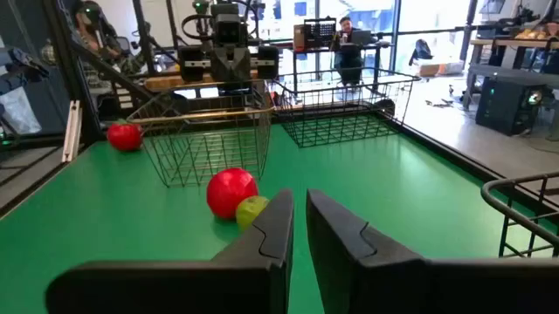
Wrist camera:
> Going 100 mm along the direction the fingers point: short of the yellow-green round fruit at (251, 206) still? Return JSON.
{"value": true}
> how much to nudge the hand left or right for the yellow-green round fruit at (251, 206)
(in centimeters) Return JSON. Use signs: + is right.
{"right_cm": -4.6}
